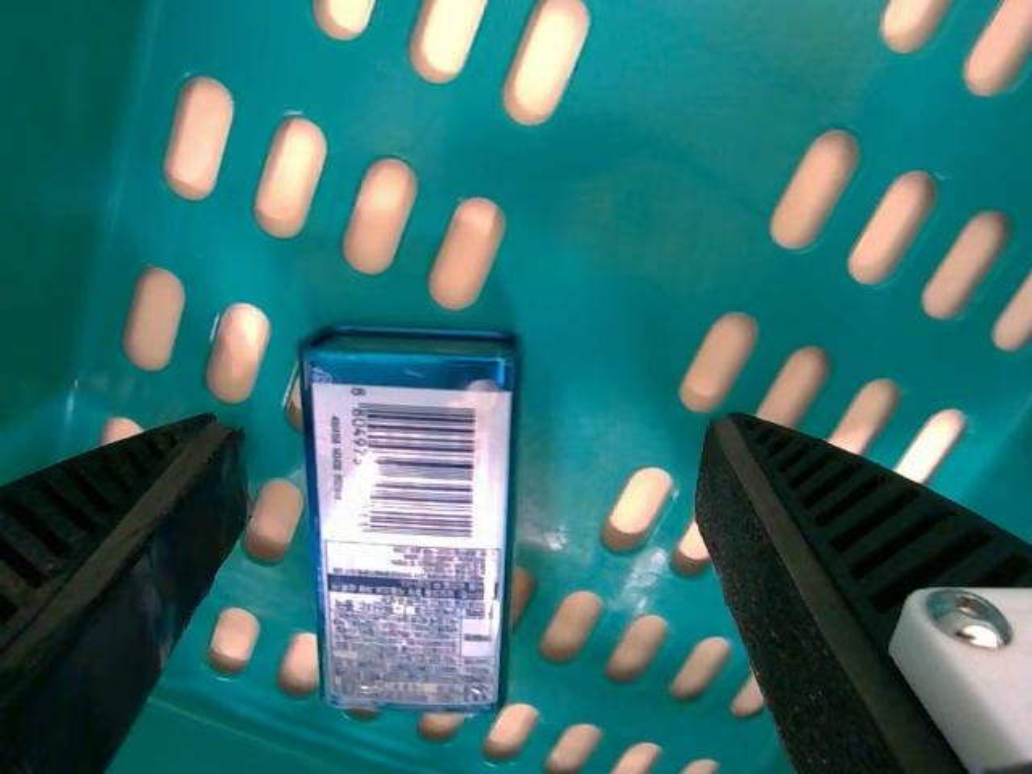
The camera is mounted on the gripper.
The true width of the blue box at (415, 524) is 0.038m.
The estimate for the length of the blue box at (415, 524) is 0.080m.
